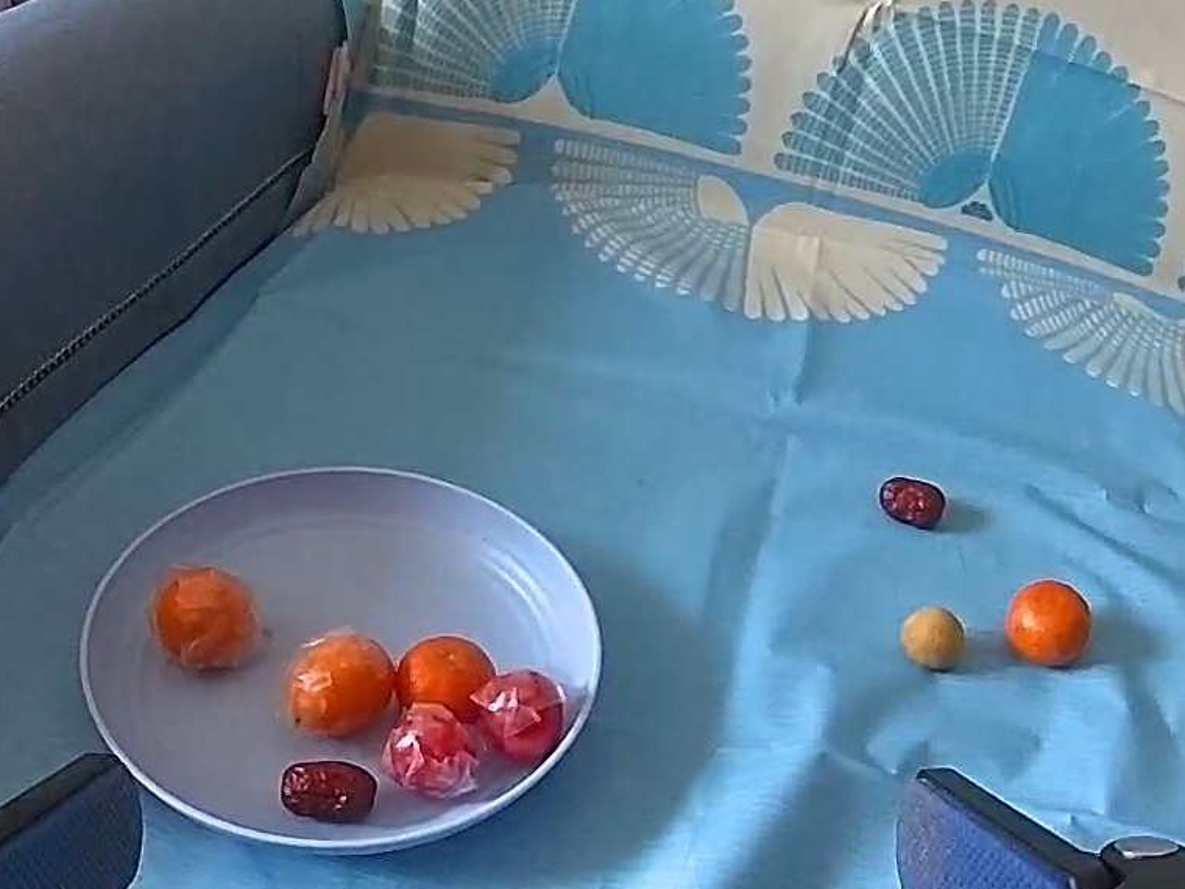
(1) Relative to the plate at (336, 546), is the camera's pointing error a rightward one?
(a) no (b) yes
Solution: b
(2) If the camera turned toward the plate at (336, 546) and badly overshot, from which edge of the view would the plate at (336, 546) leave, right or left?
(a) right (b) left
Solution: a
